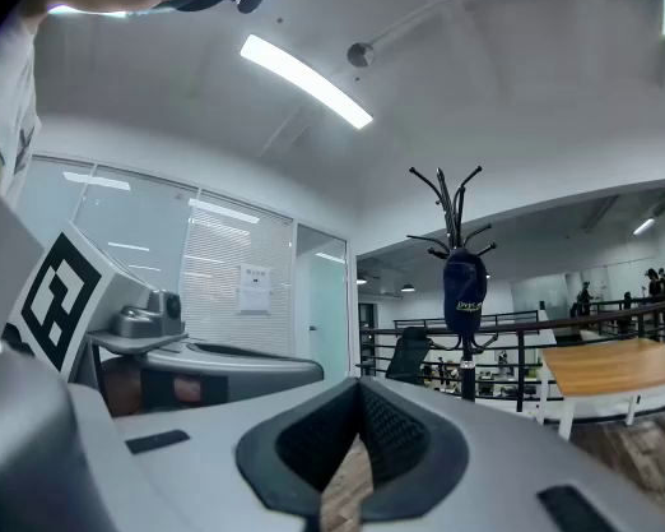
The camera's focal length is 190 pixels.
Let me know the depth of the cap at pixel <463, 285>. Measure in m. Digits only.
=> 0.502
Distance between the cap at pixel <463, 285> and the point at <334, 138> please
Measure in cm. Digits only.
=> 271.1
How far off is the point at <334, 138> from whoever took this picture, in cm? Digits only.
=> 246.6
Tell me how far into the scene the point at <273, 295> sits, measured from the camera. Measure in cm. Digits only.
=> 205.7
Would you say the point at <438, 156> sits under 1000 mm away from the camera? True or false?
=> False
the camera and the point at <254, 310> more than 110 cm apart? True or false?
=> True
